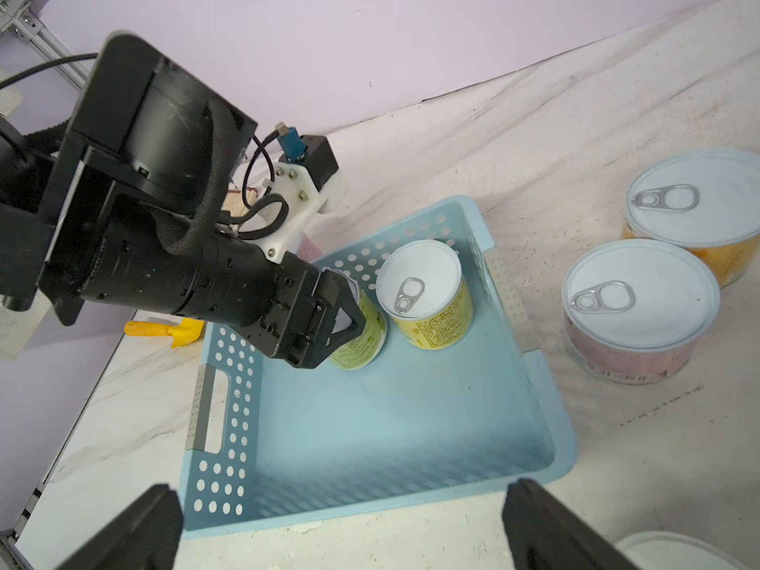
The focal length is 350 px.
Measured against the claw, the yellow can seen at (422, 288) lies right.
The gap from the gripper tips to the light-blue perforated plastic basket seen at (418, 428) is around 22.5 centimetres.
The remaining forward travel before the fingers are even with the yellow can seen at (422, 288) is 20.7 centimetres.
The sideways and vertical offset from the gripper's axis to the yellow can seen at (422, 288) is 6.9 centimetres to the right and 3.5 centimetres down.
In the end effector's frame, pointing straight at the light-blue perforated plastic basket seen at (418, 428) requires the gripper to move down.
